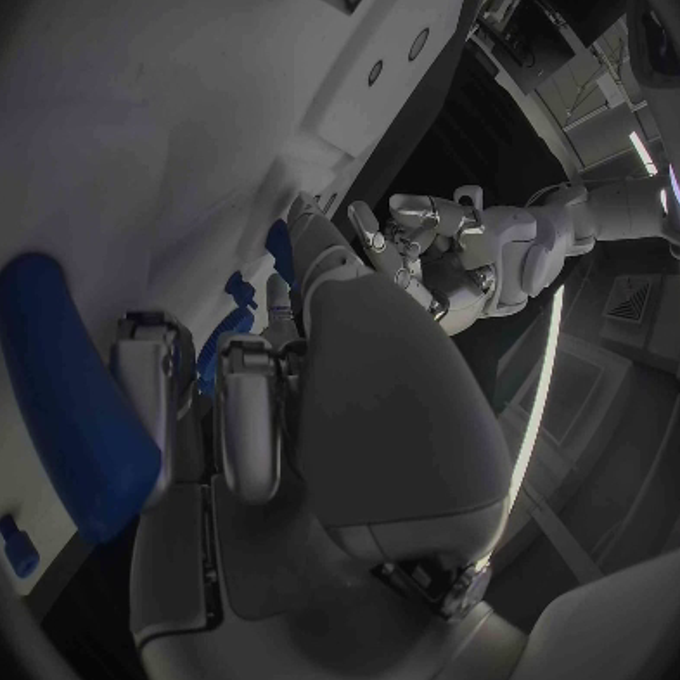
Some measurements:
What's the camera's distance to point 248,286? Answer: about 0.137 metres
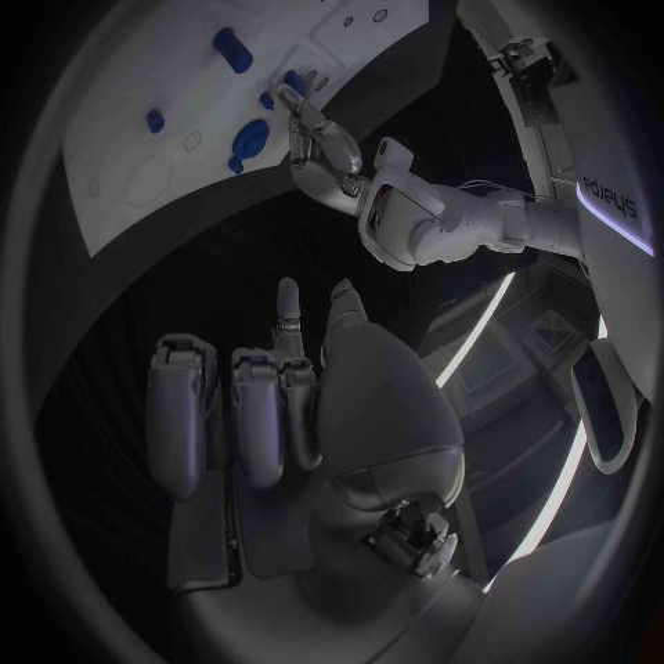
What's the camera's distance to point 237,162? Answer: about 0.227 metres
